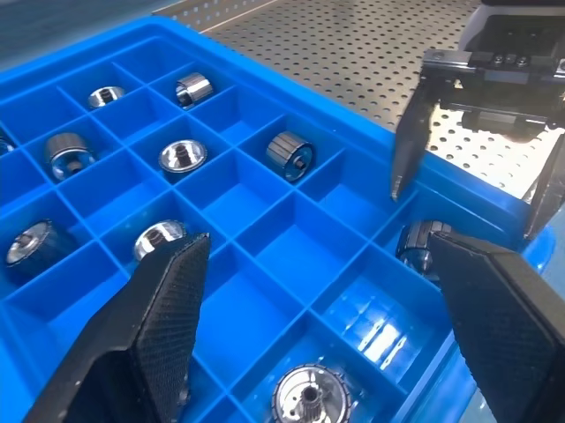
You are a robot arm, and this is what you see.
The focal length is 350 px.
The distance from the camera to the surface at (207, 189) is 9.5 inches.
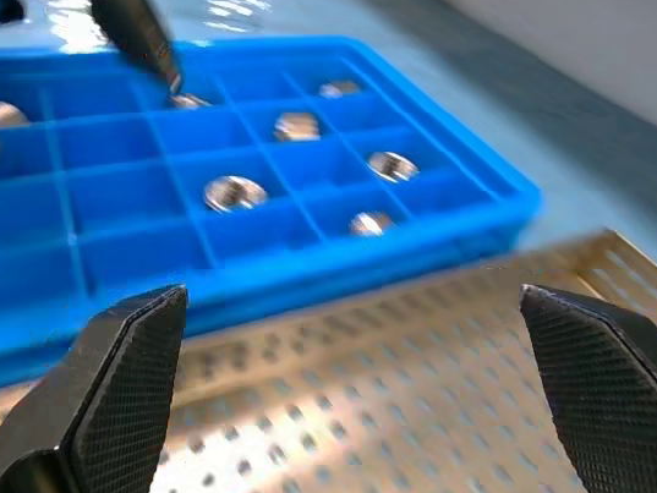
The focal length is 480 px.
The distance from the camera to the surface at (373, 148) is 12.9 inches.
